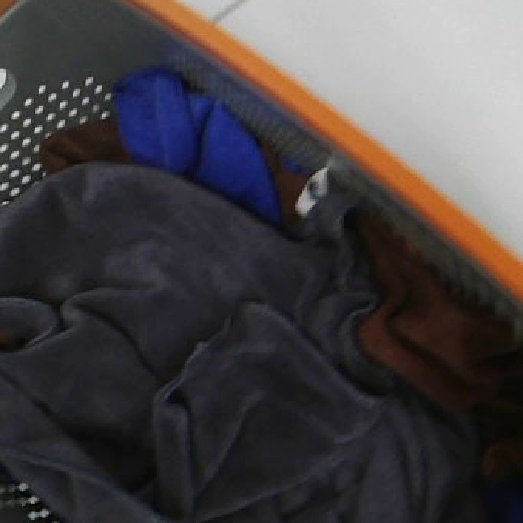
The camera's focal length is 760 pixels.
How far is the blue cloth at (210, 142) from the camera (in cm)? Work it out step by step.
Actual size ≈ 9.7 cm
Endpoints: (114, 100), (269, 168)
Size in pixels = √((269 - 114)² + (168 - 100)²) = 169 px
Distance = focal length × actual size / size in pixels = 760 × 9.7 / 169 = 43.6 cm
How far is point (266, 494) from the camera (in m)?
0.417
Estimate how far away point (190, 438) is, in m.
0.428
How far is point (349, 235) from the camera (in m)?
0.371
